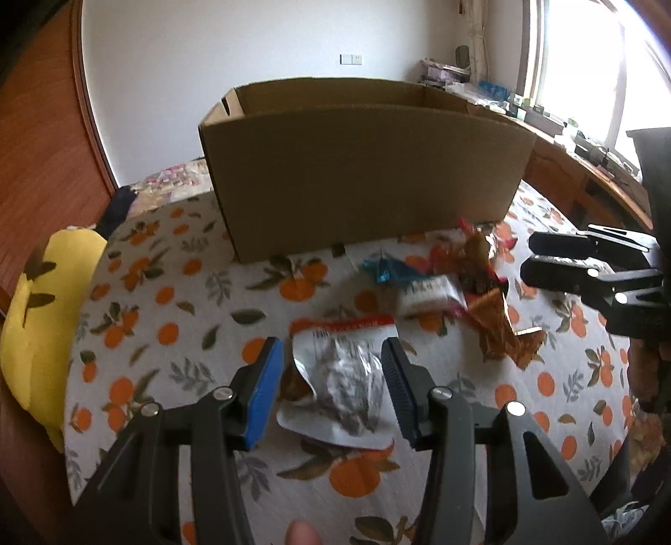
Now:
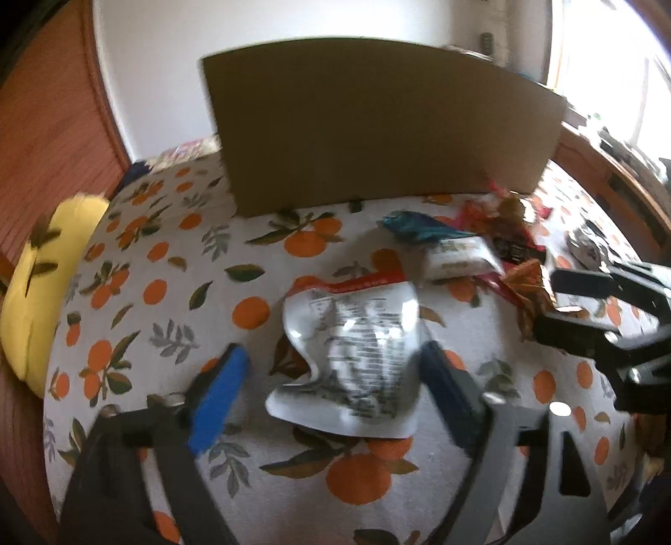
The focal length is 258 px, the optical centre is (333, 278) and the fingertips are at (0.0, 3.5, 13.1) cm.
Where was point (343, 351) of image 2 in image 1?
[337, 380]
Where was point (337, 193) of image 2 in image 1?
[322, 238]
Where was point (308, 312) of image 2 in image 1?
[313, 348]
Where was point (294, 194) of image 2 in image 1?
[285, 243]
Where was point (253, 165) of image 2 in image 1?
[250, 222]
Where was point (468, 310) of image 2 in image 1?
[436, 340]
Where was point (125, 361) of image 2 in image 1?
[148, 396]
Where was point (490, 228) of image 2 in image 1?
[457, 266]
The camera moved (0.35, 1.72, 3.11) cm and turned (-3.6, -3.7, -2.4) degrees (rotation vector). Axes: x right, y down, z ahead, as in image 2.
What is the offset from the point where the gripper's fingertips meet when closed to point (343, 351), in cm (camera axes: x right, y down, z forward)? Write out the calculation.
Same point in image 1: (337, 380)
Lens distortion: too large to triangulate
Depth by eye ~ 10.0 cm
Right of the camera = (x - centre x) * depth / focal length = (343 - 333) * 10.0 / 258 = 0.4 cm
Down from the camera = (y - centre y) * depth / focal length = (351 - 278) * 10.0 / 258 = 2.8 cm
Offset = (right, down, depth) - fingertips = (0.4, 2.8, 10.0) - (0.0, 3.5, 13.1) = (0.4, -0.7, -3.1) cm
Between the fingers? maybe
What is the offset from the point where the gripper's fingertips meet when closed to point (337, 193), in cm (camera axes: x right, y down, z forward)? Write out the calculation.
Same point in image 1: (322, 238)
Lens distortion: too large to triangulate
Depth by eye ~ 18.3 cm
Right of the camera ~ 0.3 cm
Down from the camera ~ -6.3 cm
Offset = (right, down, depth) - fingertips = (0.3, -6.3, 18.3) - (0.0, 3.5, 13.1) = (0.3, -9.8, 5.2) cm
Between the fingers? no
